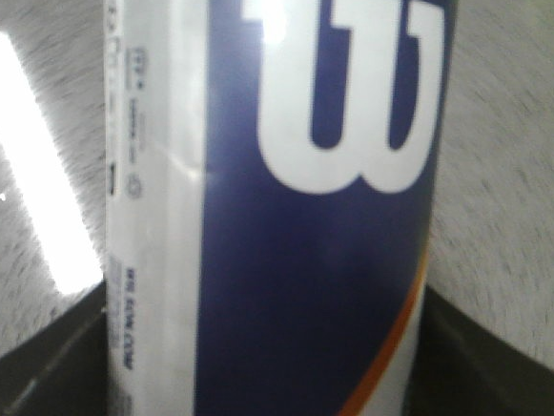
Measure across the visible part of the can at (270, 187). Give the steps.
Actual size ~ 5.6 cm
Edge pixels: (106, 187), (434, 187)
Size in pixels = 434 - 106 = 328 px
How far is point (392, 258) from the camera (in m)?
0.076
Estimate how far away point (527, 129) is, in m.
0.271
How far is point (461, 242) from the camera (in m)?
0.259
